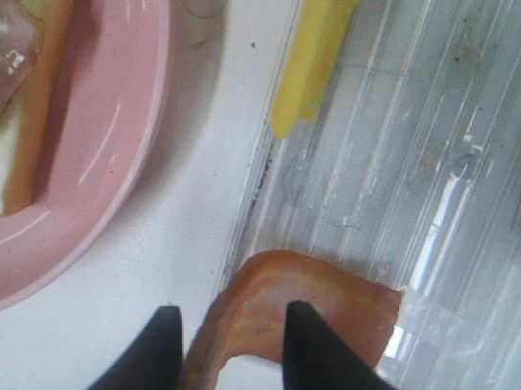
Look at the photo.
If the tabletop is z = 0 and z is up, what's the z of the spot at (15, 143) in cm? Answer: The spot at (15, 143) is 2.5 centimeters above the tabletop.
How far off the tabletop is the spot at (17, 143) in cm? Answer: Relative to the tabletop, the height of the spot at (17, 143) is 2.5 centimeters.
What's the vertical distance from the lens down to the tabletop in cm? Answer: The camera is 17.2 centimeters above the tabletop.
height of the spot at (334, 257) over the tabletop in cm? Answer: Relative to the tabletop, the height of the spot at (334, 257) is 0.0 centimeters.
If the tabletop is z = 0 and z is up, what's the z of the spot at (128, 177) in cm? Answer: The spot at (128, 177) is 3.1 centimeters above the tabletop.
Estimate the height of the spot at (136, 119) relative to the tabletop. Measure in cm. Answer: The spot at (136, 119) is 2.1 centimeters above the tabletop.
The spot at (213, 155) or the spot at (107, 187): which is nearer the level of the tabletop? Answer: The one that's lower is the spot at (213, 155).
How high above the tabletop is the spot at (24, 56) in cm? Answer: Relative to the tabletop, the height of the spot at (24, 56) is 2.9 centimeters.
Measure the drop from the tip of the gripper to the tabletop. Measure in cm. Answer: The tool tip's height over the tabletop is 6.3 centimeters.
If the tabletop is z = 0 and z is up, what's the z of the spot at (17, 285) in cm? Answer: Relative to the tabletop, the height of the spot at (17, 285) is 2.7 centimeters.
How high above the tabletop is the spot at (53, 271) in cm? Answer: The spot at (53, 271) is 3.1 centimeters above the tabletop.
